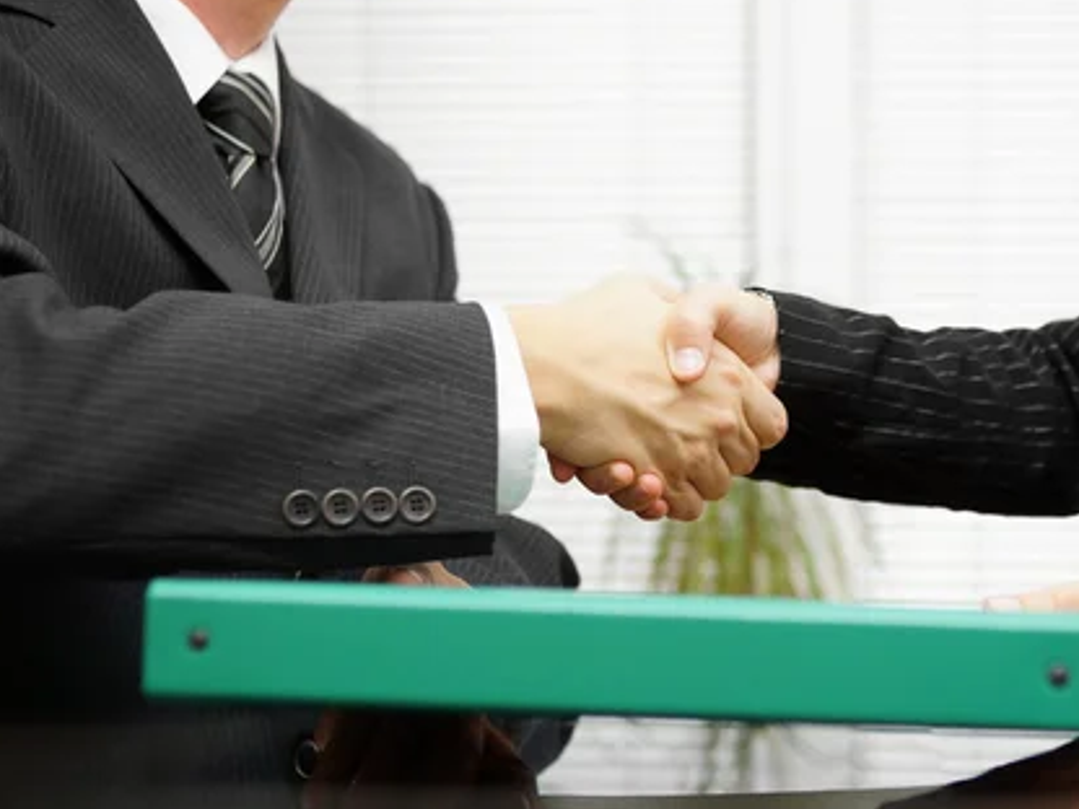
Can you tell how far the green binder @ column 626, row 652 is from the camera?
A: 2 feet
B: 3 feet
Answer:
B
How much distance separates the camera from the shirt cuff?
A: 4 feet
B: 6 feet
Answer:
A
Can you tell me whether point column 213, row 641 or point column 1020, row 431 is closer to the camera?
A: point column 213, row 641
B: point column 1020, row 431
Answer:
A
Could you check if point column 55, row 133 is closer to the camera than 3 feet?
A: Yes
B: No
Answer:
B
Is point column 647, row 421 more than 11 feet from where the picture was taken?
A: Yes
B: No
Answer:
B
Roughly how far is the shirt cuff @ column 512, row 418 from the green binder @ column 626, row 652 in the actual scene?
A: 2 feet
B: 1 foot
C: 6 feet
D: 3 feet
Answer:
B
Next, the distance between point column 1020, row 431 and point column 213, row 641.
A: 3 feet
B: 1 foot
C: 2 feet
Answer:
C
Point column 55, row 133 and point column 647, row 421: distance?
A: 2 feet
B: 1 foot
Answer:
B
